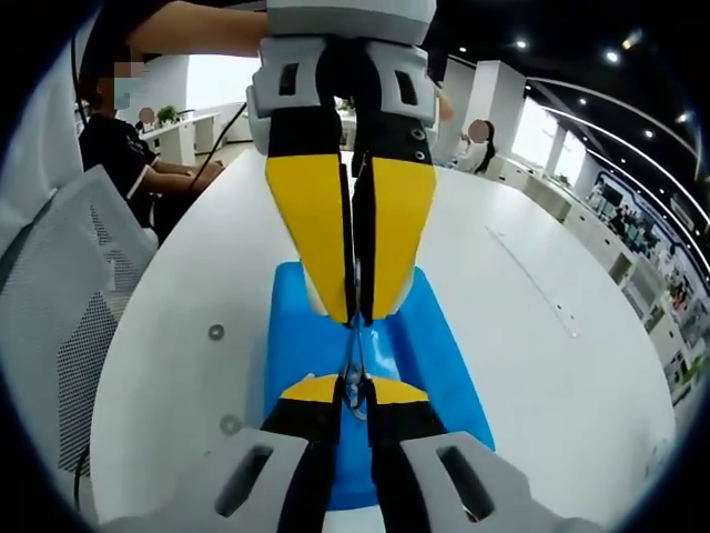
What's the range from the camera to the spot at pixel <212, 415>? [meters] 0.122 meters.
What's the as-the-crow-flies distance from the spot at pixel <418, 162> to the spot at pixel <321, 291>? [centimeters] It comes to 4.9 centimeters.
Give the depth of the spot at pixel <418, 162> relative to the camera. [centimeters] Around 6.6 centimeters.
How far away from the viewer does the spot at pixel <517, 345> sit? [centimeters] About 21.2 centimeters.
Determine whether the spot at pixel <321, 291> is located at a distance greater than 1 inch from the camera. yes
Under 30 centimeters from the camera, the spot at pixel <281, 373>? yes
